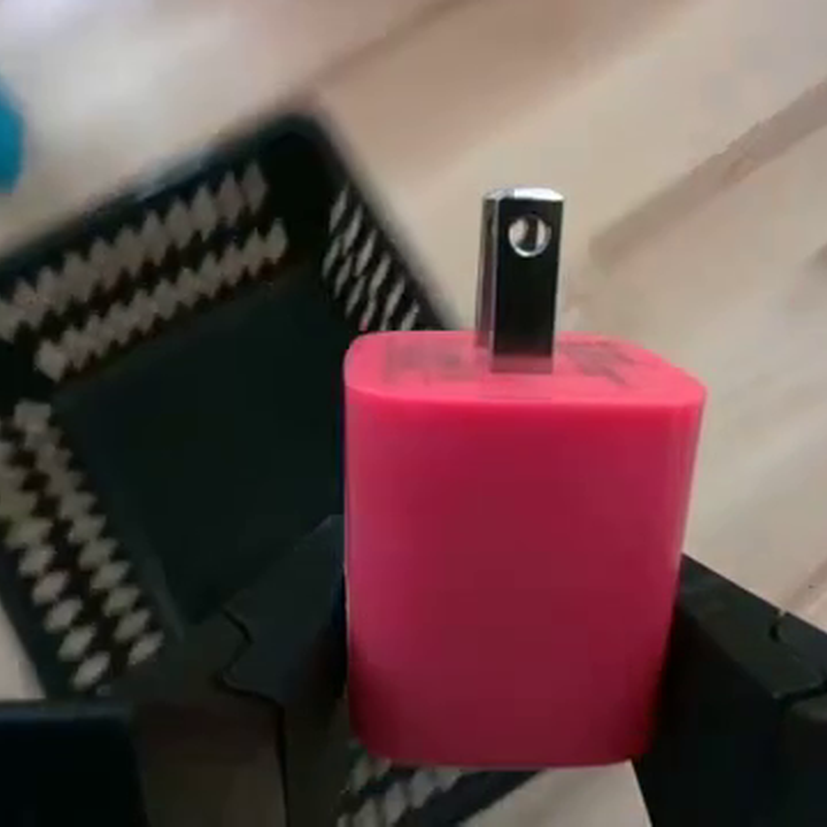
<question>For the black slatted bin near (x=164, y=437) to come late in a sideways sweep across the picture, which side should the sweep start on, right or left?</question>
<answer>right</answer>
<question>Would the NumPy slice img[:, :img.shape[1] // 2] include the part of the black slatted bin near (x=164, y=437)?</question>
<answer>yes</answer>
